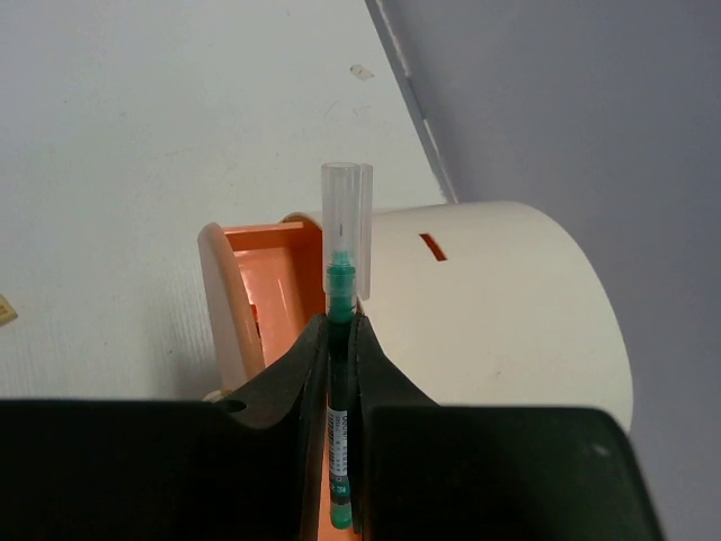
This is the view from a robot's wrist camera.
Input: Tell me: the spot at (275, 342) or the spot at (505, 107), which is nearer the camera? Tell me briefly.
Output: Pretty sure it's the spot at (275, 342).
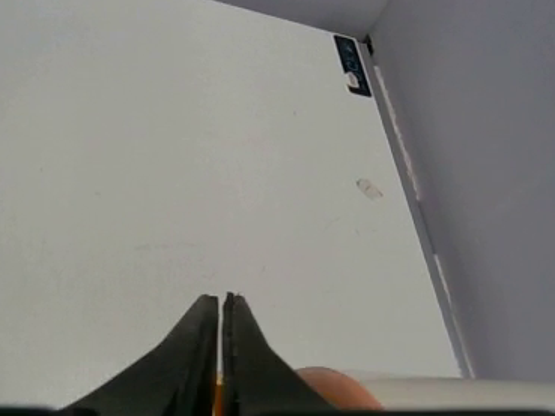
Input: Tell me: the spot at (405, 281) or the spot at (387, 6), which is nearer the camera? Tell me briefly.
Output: Pretty sure it's the spot at (405, 281).
